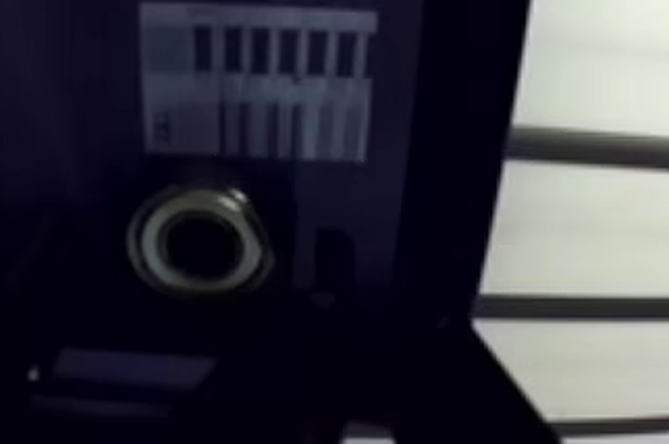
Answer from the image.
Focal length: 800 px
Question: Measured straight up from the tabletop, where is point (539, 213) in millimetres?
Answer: 0mm

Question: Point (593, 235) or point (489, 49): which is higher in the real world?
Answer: point (489, 49)

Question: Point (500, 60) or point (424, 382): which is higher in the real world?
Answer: point (424, 382)

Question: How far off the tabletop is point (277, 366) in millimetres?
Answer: 83mm

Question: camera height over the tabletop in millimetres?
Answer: 166mm

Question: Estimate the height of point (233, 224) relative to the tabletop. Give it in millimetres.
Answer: 19mm

